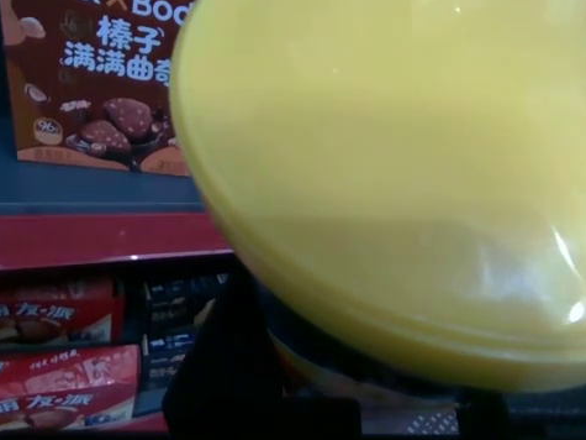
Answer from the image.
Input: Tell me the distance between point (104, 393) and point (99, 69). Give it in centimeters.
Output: 40.4 centimetres.
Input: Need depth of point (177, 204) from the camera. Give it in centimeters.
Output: 36.8 centimetres.
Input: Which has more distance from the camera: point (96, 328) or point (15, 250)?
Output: Point (96, 328).
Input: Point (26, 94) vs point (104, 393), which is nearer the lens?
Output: Point (26, 94).
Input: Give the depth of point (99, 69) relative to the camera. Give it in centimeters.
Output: 31.2 centimetres.
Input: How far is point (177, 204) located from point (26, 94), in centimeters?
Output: 13.0 centimetres.
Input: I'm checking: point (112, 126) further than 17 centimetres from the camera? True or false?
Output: True.
